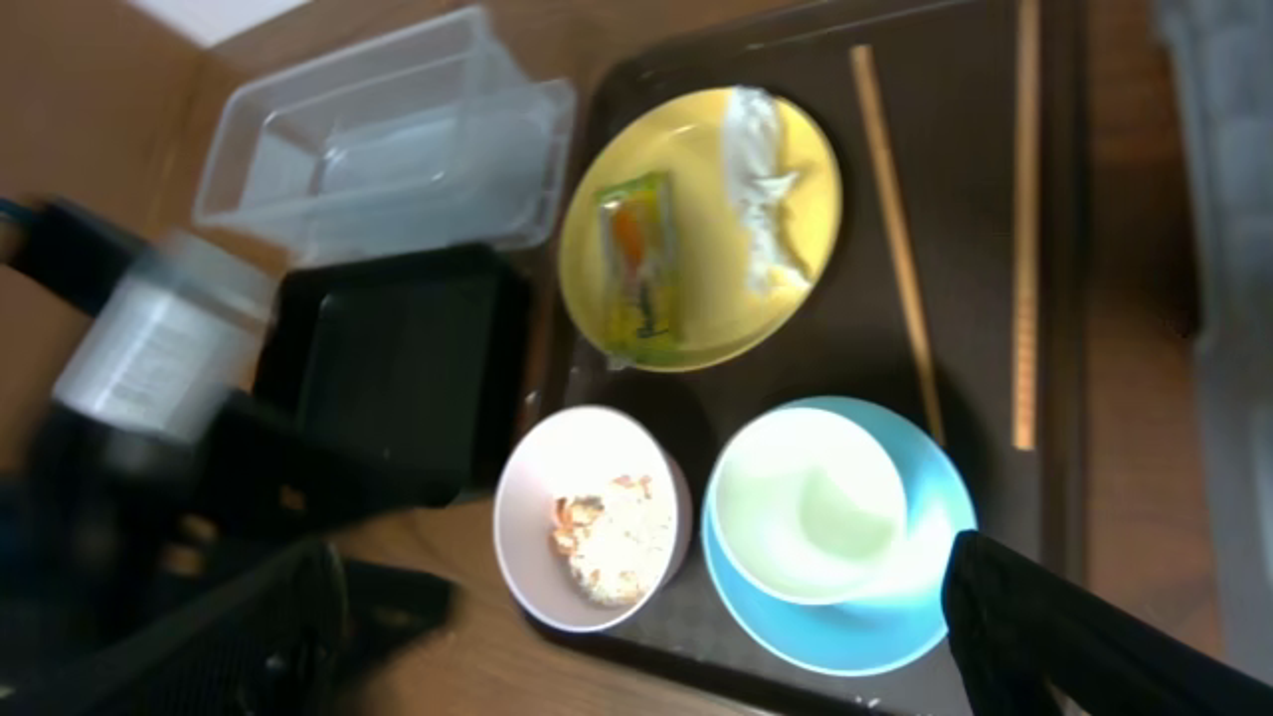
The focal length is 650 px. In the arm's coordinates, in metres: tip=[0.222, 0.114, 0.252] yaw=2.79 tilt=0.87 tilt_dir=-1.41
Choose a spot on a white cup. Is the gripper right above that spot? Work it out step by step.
White cup: pixel (806, 496)
Spot straight below the gripper: (903, 566)
Offset right in the image: about -0.041 m
Offset up in the image: about 0.034 m
Image right, in the arm's axes = (cos(yaw), sin(yaw)) = (cos(2.79), sin(2.79)) = (-0.939, 0.344)
Image up, in the arm's axes = (-sin(yaw), cos(yaw)) = (-0.344, -0.939)
Move = offset right * image right + offset up * image up = -0.041 * (-0.939, 0.344) + 0.034 * (-0.344, -0.939) = (0.027, -0.046) m
Target = tip + move = (0.222, 0.114) + (0.027, -0.046) = (0.249, 0.068) m
Length of the move = sqrt(0.027^2 + (-0.046)^2) = 0.053 m
Lined up (within 0.02 m)? 0.053 >= 0.02, so no
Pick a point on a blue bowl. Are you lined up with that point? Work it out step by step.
Blue bowl: pixel (864, 637)
Spot straight below the gripper: (903, 566)
Offset right in the image: about -0.018 m
Offset up in the image: about -0.030 m
Image right, in the arm's axes = (cos(yaw), sin(yaw)) = (cos(2.79), sin(2.79)) = (-0.939, 0.344)
Image up, in the arm's axes = (-sin(yaw), cos(yaw)) = (-0.344, -0.939)
Move = offset right * image right + offset up * image up = -0.018 * (-0.939, 0.344) + (-0.030) * (-0.344, -0.939) = (0.027, 0.022) m
Target = tip + move = (0.222, 0.114) + (0.027, 0.022) = (0.249, 0.136) m
Length of the move = sqrt(0.027^2 + 0.022^2) = 0.035 m
Lined up (within 0.02 m)? 0.035 >= 0.02, so no
